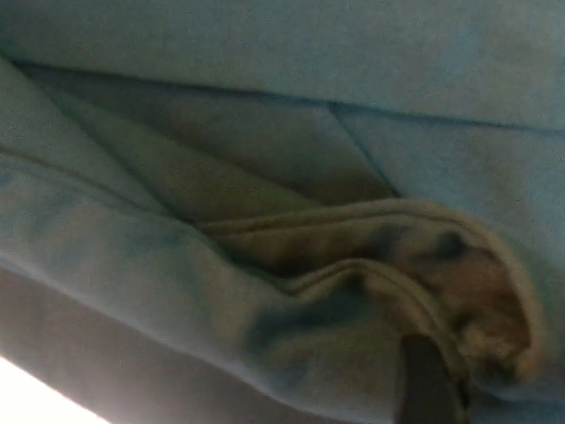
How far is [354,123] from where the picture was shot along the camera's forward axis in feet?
0.57

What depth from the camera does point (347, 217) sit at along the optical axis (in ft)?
0.49

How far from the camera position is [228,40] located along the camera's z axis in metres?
0.17

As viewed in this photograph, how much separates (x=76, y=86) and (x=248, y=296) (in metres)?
0.08

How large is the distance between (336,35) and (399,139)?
0.106ft

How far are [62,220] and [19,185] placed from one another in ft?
0.04

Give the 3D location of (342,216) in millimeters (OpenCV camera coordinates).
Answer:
(14, 1, 150)

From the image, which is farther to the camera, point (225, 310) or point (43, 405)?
point (43, 405)

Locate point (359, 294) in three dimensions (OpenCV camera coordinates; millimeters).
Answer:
(18, 19, 146)

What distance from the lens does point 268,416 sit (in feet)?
0.57

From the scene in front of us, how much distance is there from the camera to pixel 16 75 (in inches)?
6.44

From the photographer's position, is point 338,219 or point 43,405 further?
point 43,405

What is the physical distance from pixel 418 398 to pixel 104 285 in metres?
0.08

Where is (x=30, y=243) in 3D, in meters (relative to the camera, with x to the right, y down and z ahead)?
(-0.058, 0.007, 0.150)

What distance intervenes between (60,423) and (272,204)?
94 mm

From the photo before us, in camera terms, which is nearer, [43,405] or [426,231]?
[426,231]

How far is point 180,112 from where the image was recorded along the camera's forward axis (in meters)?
0.18

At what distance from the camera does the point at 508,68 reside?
169 millimetres

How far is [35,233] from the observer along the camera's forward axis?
0.15m

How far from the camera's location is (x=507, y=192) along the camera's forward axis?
0.17 meters

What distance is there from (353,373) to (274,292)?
0.03m
